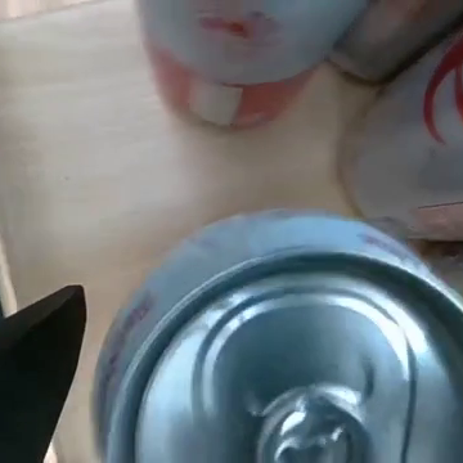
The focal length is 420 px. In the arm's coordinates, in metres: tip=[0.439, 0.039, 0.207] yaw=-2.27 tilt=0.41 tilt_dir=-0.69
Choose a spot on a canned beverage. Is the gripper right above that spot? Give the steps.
Canned beverage: at (305, 347)
Going straight down, the gripper lands at: (250, 302)
Error right in the picture ≈ 0.003 m
Error up in the picture ≈ 0.000 m
Picture right, in the arm's axes = (cos(yaw), sin(yaw)) = (cos(-2.27), sin(-2.27)) = (-0.644, -0.765)
Picture up, in the arm's axes = (-sin(yaw), cos(yaw)) = (0.765, -0.644)
Move = error right × picture right + error up × picture up = 0.003 × (-0.644, -0.765) + 0.000 × (0.765, -0.644) = (-0.002, -0.002) m
New position = tip + move = (0.439, 0.039) + (-0.002, -0.002) = (0.437, 0.037) m
Length of the move = √((-0.002)² + (-0.002)²) = 0.003 m
Lined up (within 0.02 m)? 0.003 < 0.02, so yes
